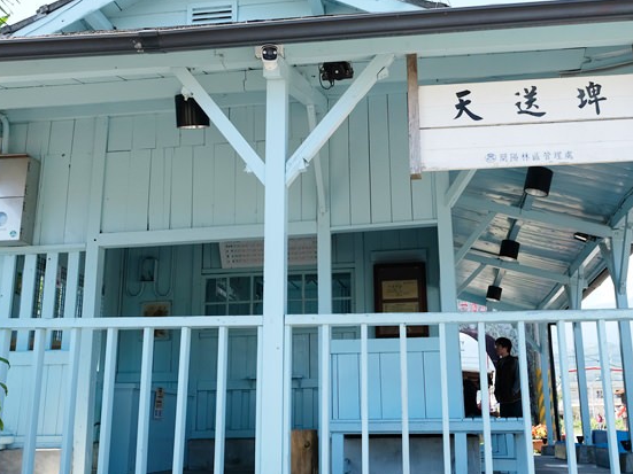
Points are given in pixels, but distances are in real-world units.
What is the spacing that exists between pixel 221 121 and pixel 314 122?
1.54m

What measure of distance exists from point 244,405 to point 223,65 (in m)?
4.59

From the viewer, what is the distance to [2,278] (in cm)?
653

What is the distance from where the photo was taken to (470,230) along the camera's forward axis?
33.3 feet

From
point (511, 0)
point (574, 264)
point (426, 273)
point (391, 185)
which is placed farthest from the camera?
point (574, 264)

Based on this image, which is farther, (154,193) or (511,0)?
(154,193)

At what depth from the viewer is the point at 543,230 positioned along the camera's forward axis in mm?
9479

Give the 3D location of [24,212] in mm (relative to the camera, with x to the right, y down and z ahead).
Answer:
(-2487, -212, 6389)

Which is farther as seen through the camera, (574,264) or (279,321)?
(574,264)

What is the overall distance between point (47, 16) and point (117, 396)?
11.2 ft

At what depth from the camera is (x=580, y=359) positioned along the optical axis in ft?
24.7

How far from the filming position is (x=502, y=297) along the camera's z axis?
54.1ft

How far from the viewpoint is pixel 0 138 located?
6.71 m

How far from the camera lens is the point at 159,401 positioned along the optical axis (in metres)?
7.47

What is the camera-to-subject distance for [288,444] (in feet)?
12.5

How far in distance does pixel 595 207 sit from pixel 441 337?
16.7 feet

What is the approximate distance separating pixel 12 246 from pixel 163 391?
2.14m

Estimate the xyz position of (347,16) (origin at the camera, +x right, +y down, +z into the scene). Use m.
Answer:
(0.17, -1.19, 3.92)

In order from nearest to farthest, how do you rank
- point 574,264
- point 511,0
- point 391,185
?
1. point 511,0
2. point 391,185
3. point 574,264

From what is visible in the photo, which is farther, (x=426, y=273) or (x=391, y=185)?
(x=426, y=273)

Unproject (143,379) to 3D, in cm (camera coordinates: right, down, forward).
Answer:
(-92, 76, 403)

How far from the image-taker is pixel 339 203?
19.9 feet

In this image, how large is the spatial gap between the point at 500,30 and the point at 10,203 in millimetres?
4439
